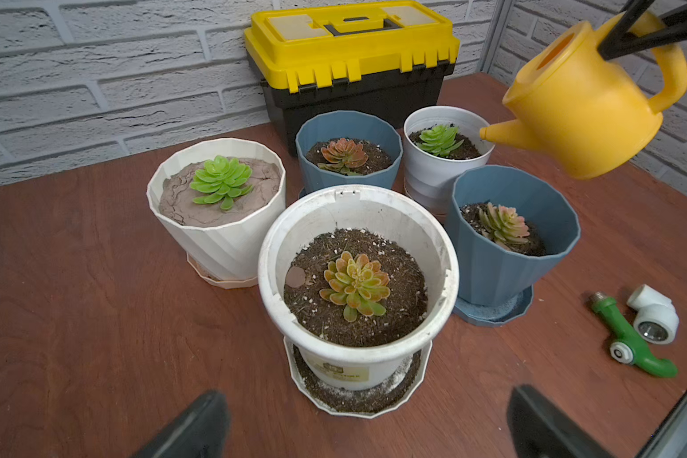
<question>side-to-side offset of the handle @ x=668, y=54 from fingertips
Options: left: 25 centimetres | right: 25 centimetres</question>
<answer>right: 25 centimetres</answer>
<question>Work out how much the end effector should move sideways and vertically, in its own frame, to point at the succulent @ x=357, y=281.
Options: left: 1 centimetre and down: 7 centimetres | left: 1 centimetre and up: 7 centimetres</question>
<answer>left: 1 centimetre and down: 7 centimetres</answer>
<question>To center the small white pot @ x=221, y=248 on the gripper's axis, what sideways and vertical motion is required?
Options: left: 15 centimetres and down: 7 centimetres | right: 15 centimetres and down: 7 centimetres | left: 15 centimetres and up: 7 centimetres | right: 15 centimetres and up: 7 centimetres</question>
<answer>left: 15 centimetres and down: 7 centimetres</answer>
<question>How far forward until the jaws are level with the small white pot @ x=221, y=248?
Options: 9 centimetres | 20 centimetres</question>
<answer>20 centimetres</answer>
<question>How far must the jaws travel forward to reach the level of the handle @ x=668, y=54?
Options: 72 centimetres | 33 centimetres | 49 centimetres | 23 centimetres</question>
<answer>23 centimetres</answer>
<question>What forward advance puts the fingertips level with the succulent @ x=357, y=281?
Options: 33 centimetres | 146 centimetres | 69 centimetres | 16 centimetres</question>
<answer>16 centimetres</answer>
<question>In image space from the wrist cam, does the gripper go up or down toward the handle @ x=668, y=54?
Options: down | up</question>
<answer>up</answer>
